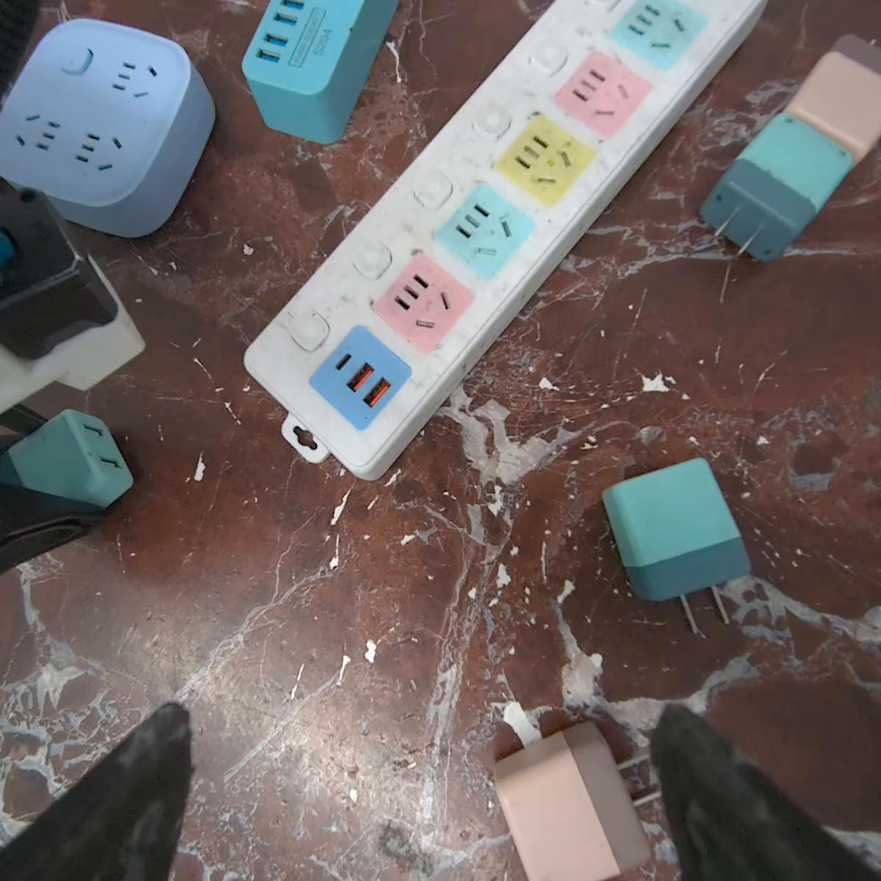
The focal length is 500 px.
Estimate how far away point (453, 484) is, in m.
0.236
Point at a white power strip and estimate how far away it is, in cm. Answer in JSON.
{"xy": [499, 252], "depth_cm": 22.3}
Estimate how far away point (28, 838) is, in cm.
6.5
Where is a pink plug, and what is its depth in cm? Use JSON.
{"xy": [565, 801], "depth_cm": 18.5}
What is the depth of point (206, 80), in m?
0.295
